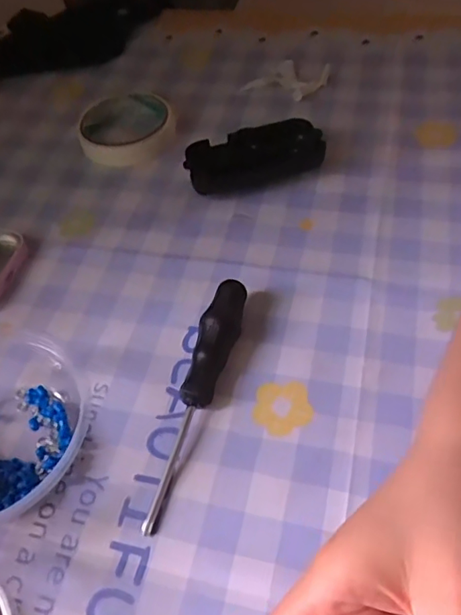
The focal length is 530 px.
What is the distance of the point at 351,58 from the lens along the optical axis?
553mm

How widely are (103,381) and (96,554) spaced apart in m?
0.104

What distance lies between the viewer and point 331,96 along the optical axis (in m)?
0.491

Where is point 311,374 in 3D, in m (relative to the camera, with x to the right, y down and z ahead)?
(0.050, 0.042, 0.328)

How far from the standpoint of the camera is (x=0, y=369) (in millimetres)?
351

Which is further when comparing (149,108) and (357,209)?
(149,108)

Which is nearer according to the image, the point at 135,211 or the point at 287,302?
the point at 287,302

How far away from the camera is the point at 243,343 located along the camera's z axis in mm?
341

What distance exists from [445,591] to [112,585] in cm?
16.4

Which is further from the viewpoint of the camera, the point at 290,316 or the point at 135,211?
the point at 135,211

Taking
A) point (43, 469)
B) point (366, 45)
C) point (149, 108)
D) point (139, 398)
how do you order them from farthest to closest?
point (366, 45) > point (149, 108) > point (139, 398) > point (43, 469)

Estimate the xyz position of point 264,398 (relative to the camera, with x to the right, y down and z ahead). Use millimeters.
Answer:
(21, 56, 321)

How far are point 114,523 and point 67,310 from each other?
155mm

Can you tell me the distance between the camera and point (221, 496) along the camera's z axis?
0.950 ft

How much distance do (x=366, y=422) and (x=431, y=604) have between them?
0.408ft

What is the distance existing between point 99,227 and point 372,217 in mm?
216

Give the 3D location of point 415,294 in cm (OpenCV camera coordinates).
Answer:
(12.5, -0.9, 35.7)

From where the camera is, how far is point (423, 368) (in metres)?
0.323

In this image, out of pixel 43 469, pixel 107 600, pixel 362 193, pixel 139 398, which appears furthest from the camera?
pixel 362 193

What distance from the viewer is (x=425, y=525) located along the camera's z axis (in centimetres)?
19.5

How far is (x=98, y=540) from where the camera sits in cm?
28.2

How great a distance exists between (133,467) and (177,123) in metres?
0.324

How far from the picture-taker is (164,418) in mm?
321
